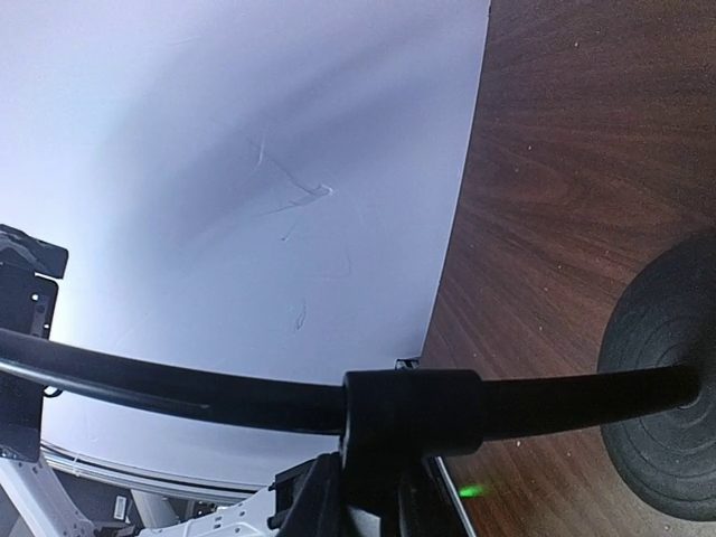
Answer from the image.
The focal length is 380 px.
The camera is separated from the surface at <369, 171> by 419 mm.
The estimated distance from the surface at <310, 423> to the surface at <676, 189> is 178 mm.
The surface at <640, 301> sits 135 mm from the camera.
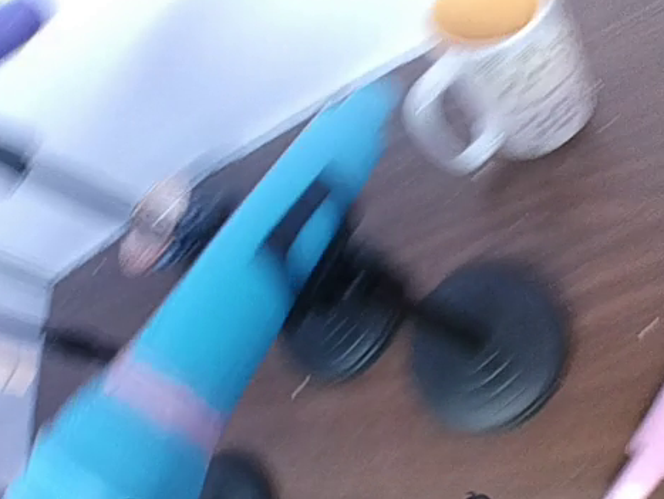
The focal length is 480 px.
The camera is separated from the surface at <569, 259> by 294 mm.
The estimated distance from the surface at <504, 12> to the surface at <595, 194> is 138 mm.
The surface at <504, 12> sits 291 mm from the camera.
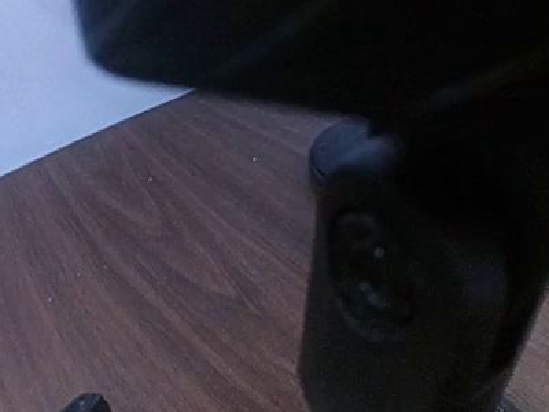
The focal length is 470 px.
The camera is separated from the surface at <83, 247> by 306 mm.
The estimated distance from the surface at <40, 323> to the surface at <229, 290> is 120 mm.
The surface at <229, 290> sits 273 mm from the camera.
